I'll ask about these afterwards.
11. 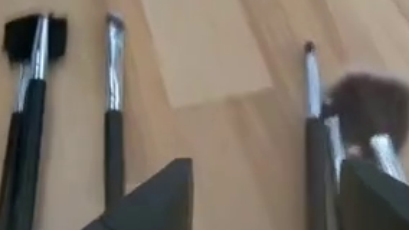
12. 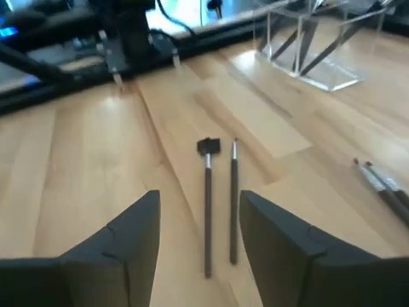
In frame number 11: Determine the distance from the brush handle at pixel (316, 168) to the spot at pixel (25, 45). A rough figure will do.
121 millimeters
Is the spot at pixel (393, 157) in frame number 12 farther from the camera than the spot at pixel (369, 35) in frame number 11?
Yes
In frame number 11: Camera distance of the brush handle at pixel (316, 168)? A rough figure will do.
161 millimeters
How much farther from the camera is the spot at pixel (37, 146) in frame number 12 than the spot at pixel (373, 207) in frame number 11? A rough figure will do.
260 millimeters
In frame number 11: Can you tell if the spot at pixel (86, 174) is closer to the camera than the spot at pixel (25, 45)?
Yes
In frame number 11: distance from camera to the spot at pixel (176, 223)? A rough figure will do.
83 millimeters
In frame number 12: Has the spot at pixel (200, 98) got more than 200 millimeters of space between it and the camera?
Yes
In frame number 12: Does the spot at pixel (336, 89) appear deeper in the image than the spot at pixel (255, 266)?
Yes
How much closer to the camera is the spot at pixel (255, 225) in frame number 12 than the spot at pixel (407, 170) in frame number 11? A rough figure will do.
73 millimeters
